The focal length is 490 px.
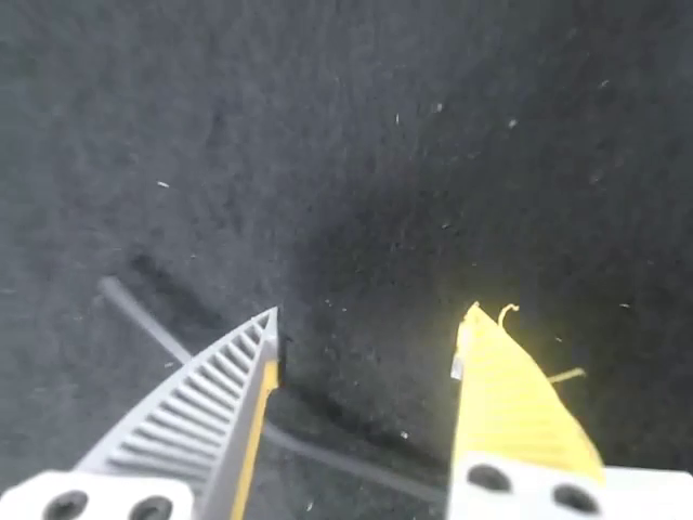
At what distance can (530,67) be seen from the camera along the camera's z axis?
0.405 ft

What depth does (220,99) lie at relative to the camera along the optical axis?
12.5 cm

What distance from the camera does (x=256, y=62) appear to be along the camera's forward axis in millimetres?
124

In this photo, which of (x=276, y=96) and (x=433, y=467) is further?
(x=433, y=467)

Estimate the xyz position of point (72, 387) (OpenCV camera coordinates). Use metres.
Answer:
(-0.075, 0.038, 0.141)

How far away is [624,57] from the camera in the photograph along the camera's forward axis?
0.402ft

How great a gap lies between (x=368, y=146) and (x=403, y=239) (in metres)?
0.026

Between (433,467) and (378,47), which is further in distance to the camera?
(433,467)

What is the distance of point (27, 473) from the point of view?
148 millimetres

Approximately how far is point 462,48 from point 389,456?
0.374 feet

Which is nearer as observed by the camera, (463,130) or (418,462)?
(463,130)

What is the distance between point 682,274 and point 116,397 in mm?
160

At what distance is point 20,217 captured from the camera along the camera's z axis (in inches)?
5.16

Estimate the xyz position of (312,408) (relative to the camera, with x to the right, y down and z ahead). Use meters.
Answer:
(-0.006, 0.045, 0.142)

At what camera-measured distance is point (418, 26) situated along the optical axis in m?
0.122

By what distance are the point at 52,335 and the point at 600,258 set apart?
0.151 metres

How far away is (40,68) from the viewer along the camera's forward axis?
0.124 metres

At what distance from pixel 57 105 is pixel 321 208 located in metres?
0.072

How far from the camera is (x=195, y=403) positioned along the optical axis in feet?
0.302

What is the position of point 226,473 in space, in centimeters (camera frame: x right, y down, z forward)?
(-1.8, 3.6, 8.1)

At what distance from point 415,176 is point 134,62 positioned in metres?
0.076
